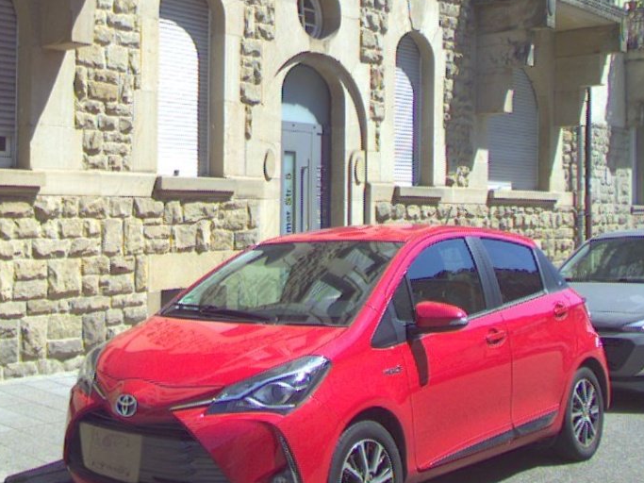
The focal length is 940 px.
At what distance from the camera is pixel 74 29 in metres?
7.75

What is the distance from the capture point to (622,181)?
19.1 meters

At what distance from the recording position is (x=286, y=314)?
498cm

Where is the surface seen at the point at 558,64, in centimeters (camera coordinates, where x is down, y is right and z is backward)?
(-283, 375, -1667)

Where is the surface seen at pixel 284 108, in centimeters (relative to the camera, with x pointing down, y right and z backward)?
(-152, -46, -1122)

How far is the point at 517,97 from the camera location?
573 inches

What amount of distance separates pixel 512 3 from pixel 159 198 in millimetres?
7275

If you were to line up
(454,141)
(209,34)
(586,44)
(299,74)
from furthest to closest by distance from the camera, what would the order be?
(586,44) > (454,141) > (299,74) > (209,34)

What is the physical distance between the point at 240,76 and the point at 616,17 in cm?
831

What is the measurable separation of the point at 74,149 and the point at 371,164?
4.88 m

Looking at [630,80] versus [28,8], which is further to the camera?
[630,80]

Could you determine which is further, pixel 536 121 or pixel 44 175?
pixel 536 121

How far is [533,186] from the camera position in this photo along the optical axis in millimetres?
15691

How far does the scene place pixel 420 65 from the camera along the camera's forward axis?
13.6 m

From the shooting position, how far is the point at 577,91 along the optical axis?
655 inches

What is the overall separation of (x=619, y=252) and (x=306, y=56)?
159 inches

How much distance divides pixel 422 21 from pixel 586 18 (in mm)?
4218

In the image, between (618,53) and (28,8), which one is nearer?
(28,8)

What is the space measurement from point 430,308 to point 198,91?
18.2 ft

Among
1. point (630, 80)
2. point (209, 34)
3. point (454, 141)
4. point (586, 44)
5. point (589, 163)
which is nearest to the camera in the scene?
point (209, 34)

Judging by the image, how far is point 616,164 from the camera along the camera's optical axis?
18.8 m

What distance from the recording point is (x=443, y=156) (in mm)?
13774

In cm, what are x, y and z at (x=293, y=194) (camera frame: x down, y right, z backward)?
(-54, -36, -1143)
